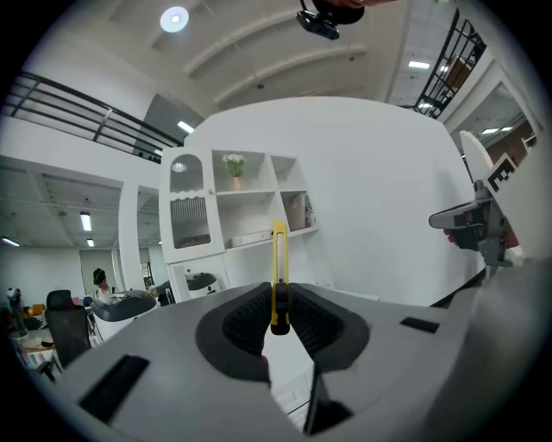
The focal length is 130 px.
distance from camera to the yellow utility knife seen at column 279, row 259:
4.5 inches
distance from camera to the surface at column 222, row 215:
35.0 inches
distance from camera to the surface at column 233, row 253:
58.9 inches
distance from camera to the surface at column 172, row 219:
21.2 inches
distance from camera to the surface at column 372, row 123:
39.7 inches
distance from camera to the surface at column 229, row 103:
138.2 inches
